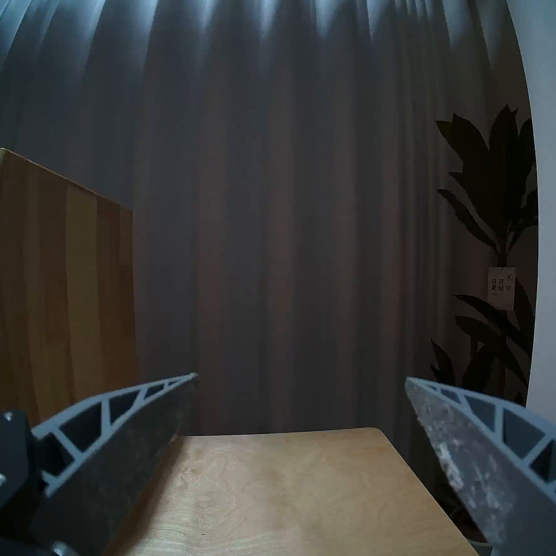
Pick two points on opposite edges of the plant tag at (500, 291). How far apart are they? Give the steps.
Real span ≈ 12.3 cm
Edges: (500, 309), (502, 267)
Span in pixels = √((502 - 500)² + (309 - 267)²) = 42 px
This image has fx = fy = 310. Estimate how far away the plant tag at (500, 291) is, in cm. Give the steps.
Distance from the camera = focal length × real span / span in pixels = 310 × 12.3 / 42 = 90.8 cm
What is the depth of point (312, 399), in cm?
106.7
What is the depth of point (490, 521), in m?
0.07
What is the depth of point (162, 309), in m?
0.99
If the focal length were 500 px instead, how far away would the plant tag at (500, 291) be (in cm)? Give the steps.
Distance from the camera = focal length × real span / span in pixels = 500 × 12.3 / 42 = 146.4 cm
